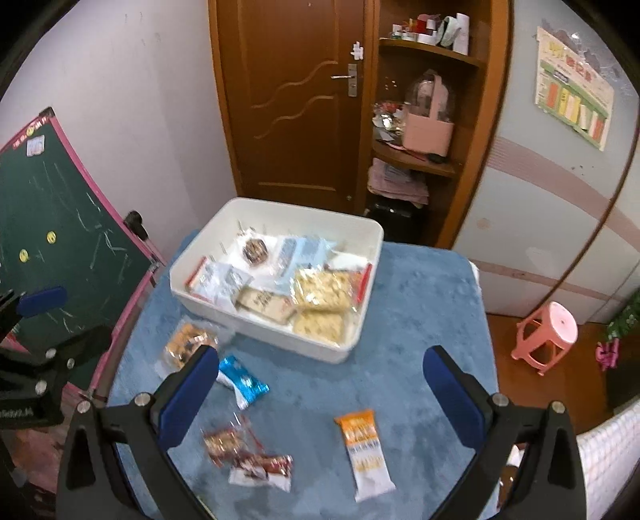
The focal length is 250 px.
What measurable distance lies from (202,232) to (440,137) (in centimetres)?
81.8

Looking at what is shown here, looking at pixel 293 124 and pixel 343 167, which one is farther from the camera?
pixel 343 167

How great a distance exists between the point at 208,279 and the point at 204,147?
1.205 meters

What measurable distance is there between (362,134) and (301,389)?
4.269 ft

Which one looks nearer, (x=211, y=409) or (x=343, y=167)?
(x=211, y=409)

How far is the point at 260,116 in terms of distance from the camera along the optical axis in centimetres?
120.8

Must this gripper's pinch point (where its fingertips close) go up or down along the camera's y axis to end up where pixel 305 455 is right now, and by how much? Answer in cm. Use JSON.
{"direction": "down", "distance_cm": 20.3}

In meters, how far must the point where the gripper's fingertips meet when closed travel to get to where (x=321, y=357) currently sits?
0.222

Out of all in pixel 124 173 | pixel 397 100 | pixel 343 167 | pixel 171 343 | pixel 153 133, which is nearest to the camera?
pixel 171 343

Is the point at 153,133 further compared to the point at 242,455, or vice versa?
the point at 153,133

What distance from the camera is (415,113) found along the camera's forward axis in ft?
2.235

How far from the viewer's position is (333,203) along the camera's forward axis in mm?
1603

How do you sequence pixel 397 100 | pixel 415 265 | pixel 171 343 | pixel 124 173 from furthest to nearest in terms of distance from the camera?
1. pixel 397 100
2. pixel 124 173
3. pixel 415 265
4. pixel 171 343

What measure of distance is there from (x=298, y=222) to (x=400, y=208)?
74.8 cm

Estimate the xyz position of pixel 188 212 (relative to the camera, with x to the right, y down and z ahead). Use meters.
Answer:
(-0.736, -0.348, 1.189)

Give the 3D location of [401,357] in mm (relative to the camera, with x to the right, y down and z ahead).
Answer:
(125, 127, 350)

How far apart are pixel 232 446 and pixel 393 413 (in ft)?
0.736

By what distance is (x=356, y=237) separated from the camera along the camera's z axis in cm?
45.4

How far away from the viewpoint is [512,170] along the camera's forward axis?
1.842 feet

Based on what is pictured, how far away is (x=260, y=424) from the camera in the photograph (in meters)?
0.288

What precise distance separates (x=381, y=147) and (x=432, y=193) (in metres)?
0.326

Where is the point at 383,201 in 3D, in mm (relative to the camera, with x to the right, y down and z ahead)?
(293, -346, 1079)

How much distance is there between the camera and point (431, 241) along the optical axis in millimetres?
933

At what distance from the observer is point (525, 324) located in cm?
97.9

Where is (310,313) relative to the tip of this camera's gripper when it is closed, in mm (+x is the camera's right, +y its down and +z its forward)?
(-16, 21, 242)

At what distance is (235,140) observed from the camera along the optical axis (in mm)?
1353

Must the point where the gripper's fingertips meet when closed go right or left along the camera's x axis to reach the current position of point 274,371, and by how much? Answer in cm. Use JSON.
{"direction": "left", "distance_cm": 7.0}
